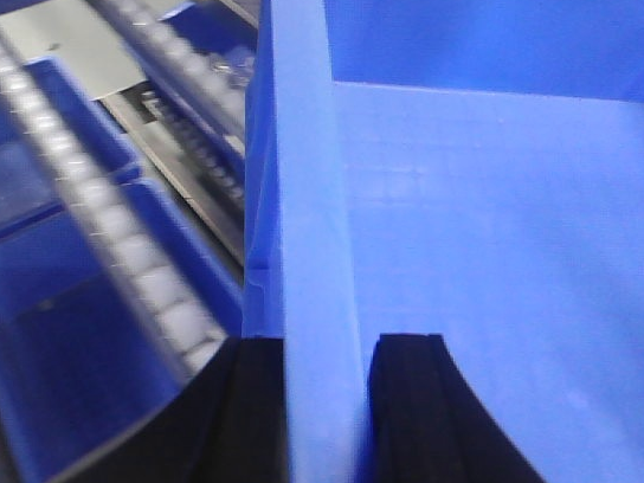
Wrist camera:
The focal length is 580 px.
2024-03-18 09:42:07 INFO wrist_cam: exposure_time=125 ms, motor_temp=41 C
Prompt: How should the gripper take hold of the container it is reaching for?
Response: Pinch it by its rim

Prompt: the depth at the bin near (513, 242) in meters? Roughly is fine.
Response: 0.33

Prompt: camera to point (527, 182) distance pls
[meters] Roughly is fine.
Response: 0.35

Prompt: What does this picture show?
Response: Black gripper fingers are at the near edge of a blue plastic container, with a blurry row of white rollers and more blue surfaces off to the left.

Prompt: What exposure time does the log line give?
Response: 125 ms

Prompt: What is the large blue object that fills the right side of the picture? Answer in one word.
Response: Bin

